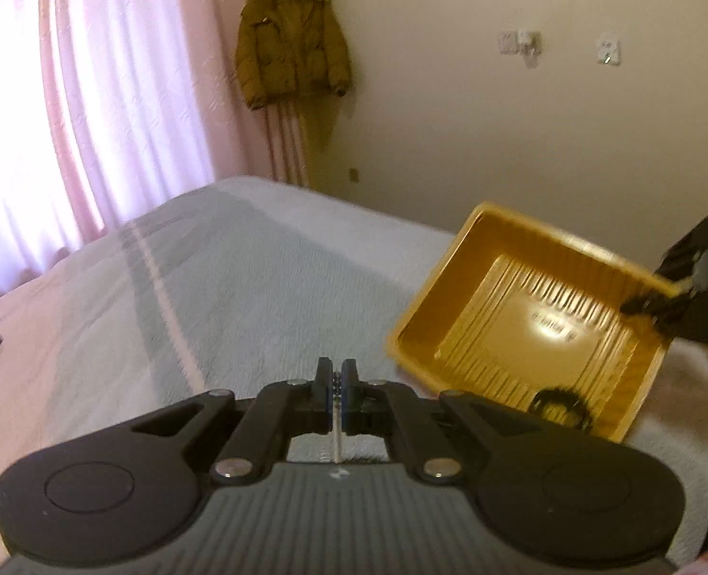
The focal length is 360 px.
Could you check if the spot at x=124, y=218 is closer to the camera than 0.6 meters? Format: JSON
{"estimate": false}
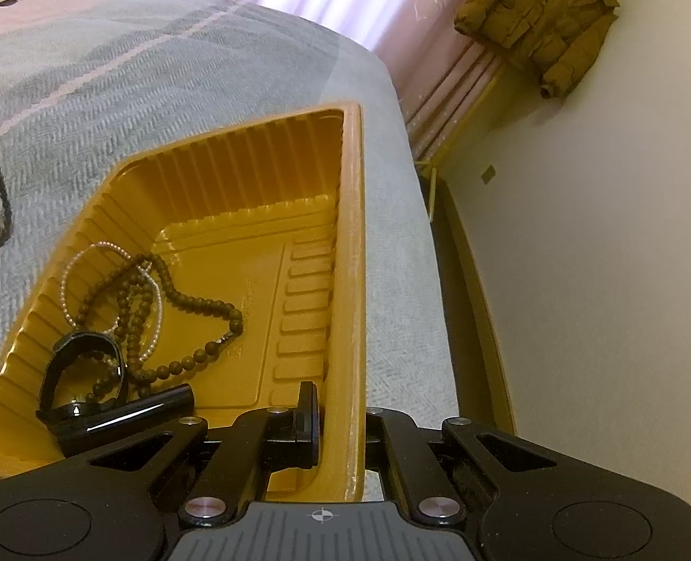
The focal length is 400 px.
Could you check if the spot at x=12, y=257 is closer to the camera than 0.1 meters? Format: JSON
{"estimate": false}
